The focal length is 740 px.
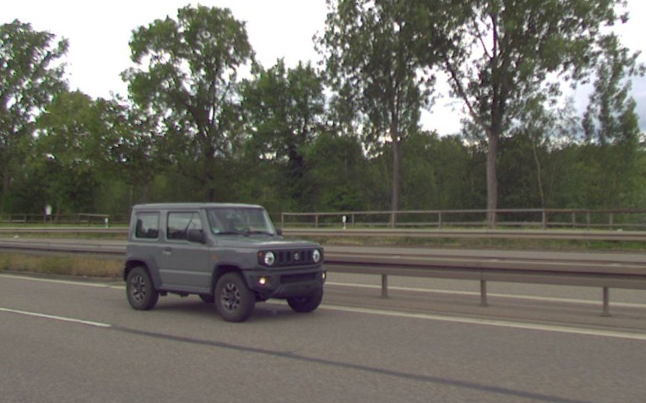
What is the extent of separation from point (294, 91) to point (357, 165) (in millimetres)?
8499

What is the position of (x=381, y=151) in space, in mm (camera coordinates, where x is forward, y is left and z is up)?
(47312, -3780, 3104)

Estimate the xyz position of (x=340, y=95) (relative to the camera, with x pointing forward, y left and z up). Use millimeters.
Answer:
(41522, -1032, 5775)

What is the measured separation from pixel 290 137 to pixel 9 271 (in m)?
24.5

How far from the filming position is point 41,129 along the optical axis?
6296 cm

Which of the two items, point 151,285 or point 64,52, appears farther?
point 64,52

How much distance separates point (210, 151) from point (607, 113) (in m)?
26.9

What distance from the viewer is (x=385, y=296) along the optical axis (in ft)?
41.1

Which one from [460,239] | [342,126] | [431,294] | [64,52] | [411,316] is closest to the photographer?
[411,316]

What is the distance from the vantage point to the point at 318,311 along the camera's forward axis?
10.9 metres

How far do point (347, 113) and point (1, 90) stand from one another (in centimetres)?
3860

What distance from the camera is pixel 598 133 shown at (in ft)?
126

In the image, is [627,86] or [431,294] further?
[627,86]

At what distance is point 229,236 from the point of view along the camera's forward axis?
39.9 ft

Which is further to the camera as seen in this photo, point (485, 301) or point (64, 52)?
point (64, 52)

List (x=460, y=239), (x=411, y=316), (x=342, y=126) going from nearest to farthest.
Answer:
(x=411, y=316) < (x=460, y=239) < (x=342, y=126)

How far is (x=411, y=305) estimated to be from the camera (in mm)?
11479

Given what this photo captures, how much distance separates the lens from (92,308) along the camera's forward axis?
11489 mm

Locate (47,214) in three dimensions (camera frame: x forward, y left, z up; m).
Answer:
(64.38, 23.49, -1.08)

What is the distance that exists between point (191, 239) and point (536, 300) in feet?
18.1

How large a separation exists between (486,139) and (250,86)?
1444 centimetres

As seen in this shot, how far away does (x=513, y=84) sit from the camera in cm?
3455

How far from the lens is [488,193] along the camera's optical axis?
121 feet
